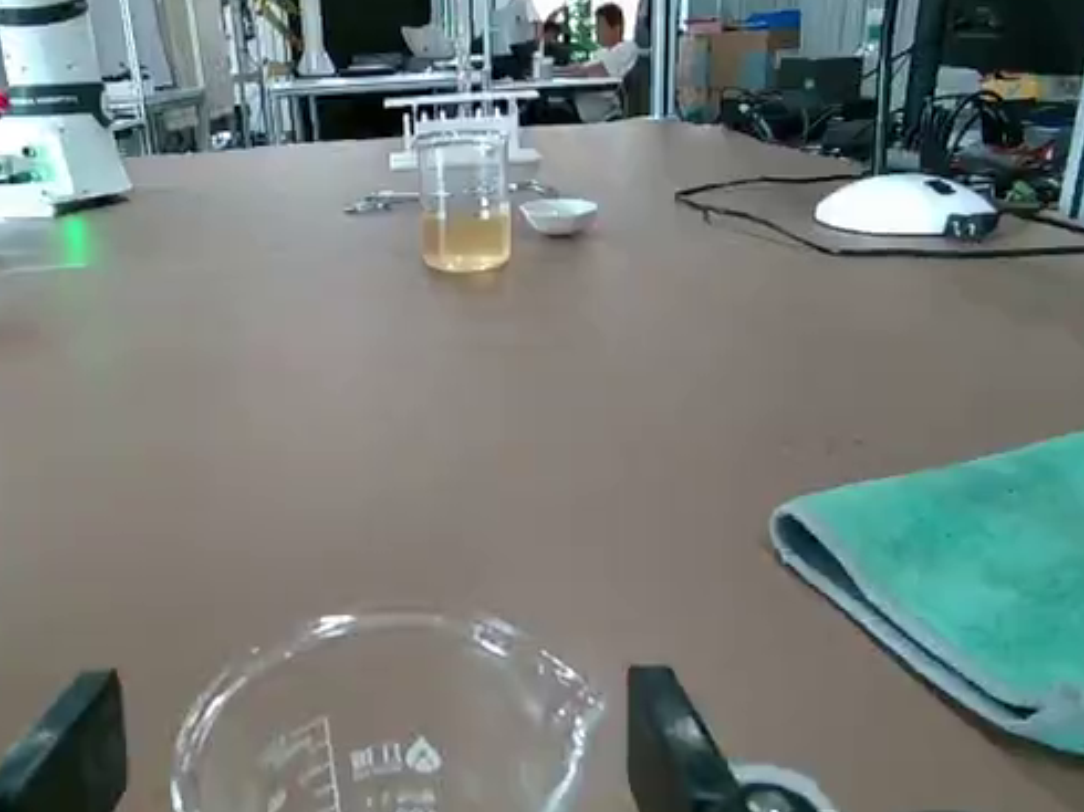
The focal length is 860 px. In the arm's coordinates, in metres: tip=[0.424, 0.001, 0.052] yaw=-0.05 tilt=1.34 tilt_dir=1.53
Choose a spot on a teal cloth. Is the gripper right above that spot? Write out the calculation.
Teal cloth: at (989, 567)
Spot straight below the gripper: (384, 685)
Offset right in the picture ≈ 0.169 m
Offset up in the picture ≈ 0.086 m
Picture right, in the arm's axes = (cos(yaw), sin(yaw)) = (cos(-0.05), sin(-0.05)) = (0.999, -0.050)
Picture up, in the arm's axes = (-sin(yaw), cos(yaw)) = (0.050, 0.999)
Move = offset right * picture right + offset up * picture up = 0.169 * (0.999, -0.050) + 0.086 * (0.050, 0.999) = (0.173, 0.077) m
Target = tip + move = (0.424, 0.001) + (0.173, 0.077) = (0.597, 0.078) m
Length of the move = sqrt(0.173^2 + 0.077^2) = 0.189 m
Lined up (within 0.02 m)? 0.189 >= 0.02, so no
